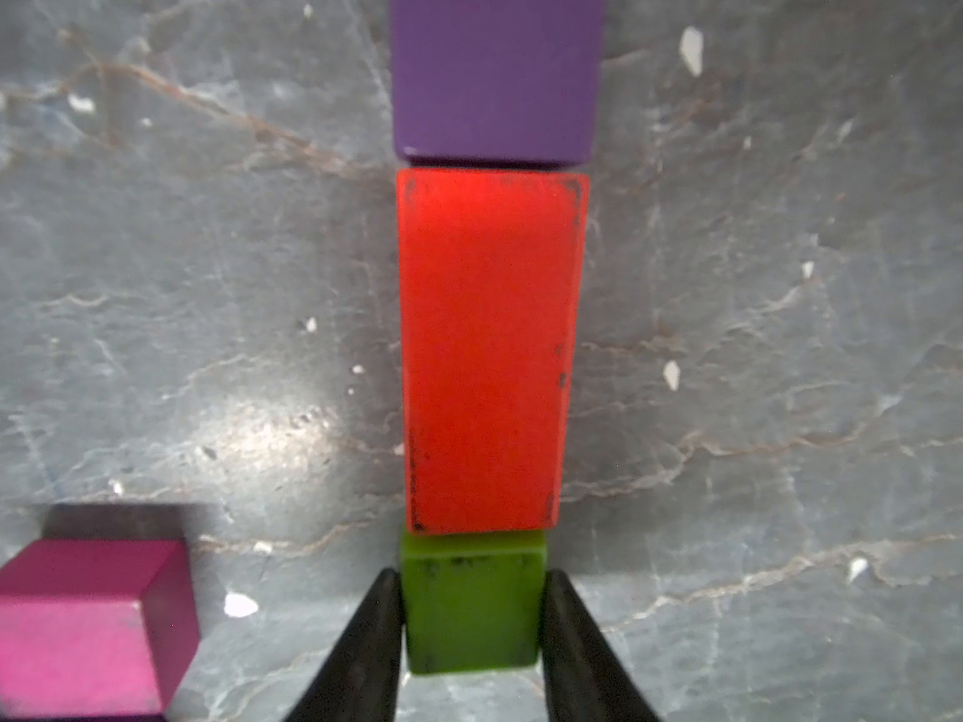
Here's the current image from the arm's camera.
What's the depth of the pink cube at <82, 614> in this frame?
I'd estimate 7.9 cm.
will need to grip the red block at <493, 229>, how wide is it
About 2.8 cm across.
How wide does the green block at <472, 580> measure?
Maybe 2.7 cm.
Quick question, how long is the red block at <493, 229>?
Somewhere around 5.9 cm.
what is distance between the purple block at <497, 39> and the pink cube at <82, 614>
The distance is about 11.8 cm.
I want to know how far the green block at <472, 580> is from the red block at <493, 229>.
Looks like 6.2 cm.
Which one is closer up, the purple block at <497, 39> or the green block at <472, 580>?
The purple block sits closer.
